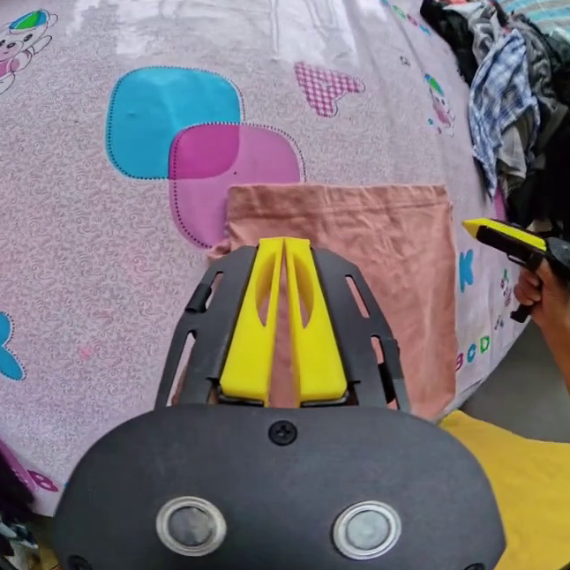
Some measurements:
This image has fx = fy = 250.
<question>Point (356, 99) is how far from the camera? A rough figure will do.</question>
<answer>About 26 centimetres.</answer>
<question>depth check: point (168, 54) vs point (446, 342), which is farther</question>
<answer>Point (446, 342).</answer>
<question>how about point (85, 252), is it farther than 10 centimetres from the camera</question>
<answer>Yes.</answer>
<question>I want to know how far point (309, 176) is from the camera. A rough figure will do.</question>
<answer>About 24 centimetres.</answer>
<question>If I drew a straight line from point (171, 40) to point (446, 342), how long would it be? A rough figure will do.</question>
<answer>About 58 centimetres.</answer>
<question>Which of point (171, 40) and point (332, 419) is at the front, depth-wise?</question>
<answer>Point (332, 419).</answer>
